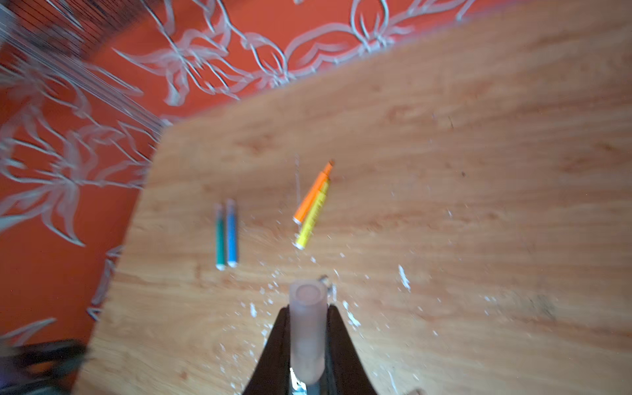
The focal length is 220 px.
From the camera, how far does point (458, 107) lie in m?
0.35

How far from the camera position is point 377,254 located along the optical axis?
32.9 centimetres

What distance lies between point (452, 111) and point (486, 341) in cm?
29.8

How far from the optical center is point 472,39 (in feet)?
1.25

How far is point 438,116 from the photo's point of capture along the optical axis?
360 mm

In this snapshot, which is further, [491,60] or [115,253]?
[115,253]

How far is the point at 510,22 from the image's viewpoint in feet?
1.18

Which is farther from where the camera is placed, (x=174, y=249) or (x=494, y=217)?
(x=174, y=249)

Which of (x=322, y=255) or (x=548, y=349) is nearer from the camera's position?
(x=548, y=349)

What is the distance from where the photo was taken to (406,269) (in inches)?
12.05

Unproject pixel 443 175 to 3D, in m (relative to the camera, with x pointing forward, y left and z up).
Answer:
(0.326, -0.199, 0.021)

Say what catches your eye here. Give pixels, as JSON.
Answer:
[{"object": "clear cap", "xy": [306, 331]}]

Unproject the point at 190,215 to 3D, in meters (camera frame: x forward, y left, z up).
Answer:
(0.543, 0.290, -0.056)

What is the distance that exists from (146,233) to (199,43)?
18.55 inches

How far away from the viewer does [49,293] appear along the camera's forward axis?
0.53 meters

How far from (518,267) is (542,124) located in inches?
7.18

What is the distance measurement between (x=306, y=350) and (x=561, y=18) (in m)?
0.54

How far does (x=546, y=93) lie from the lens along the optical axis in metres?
0.30
